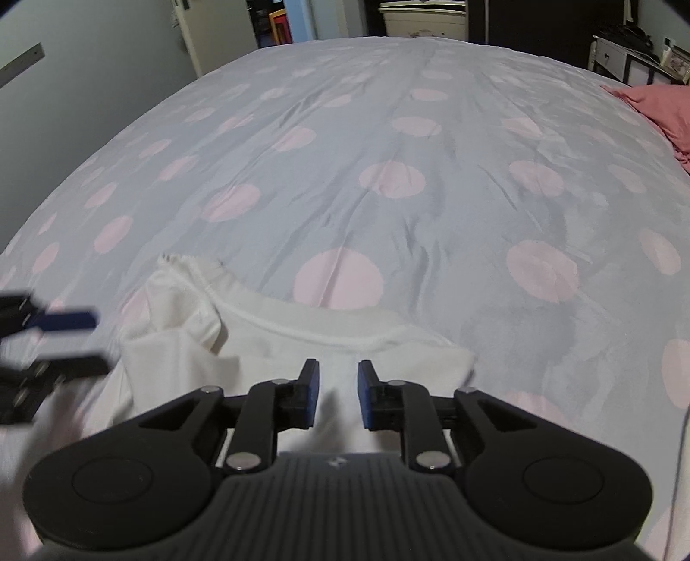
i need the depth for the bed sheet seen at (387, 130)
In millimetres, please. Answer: about 412 mm
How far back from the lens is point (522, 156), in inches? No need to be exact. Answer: about 14 in
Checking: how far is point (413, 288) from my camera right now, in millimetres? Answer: about 249 mm
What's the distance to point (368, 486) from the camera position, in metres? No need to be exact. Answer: about 0.05 m
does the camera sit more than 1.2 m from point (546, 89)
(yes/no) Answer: no
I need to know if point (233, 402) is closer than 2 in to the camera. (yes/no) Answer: no
